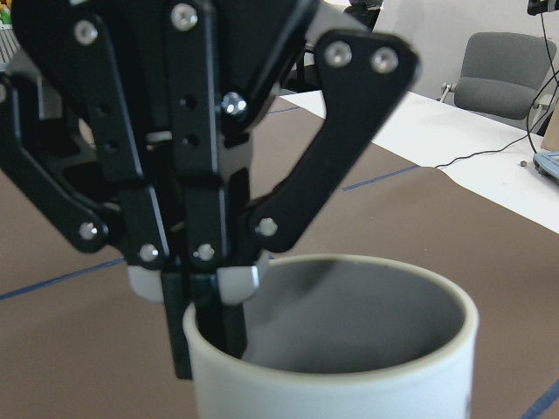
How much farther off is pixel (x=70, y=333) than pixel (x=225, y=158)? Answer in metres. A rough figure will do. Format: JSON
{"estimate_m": 0.31}
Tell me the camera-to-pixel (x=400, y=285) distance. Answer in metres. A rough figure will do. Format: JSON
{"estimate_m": 0.14}
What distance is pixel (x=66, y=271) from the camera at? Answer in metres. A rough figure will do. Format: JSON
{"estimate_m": 0.50}
